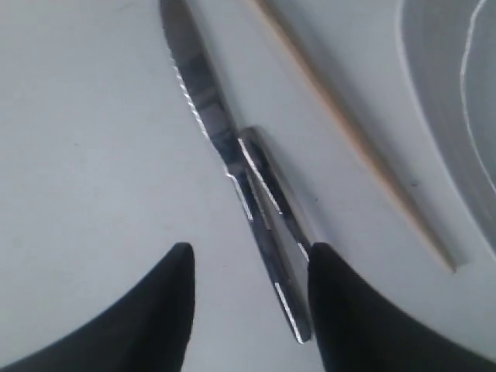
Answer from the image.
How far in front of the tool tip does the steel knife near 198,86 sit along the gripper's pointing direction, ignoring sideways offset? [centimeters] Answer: 9.9 cm
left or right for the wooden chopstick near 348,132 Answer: Right
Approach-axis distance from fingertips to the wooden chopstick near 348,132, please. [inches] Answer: 3.6 in
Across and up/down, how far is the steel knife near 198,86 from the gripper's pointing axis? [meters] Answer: 0.027 m to the left, 0.042 m up
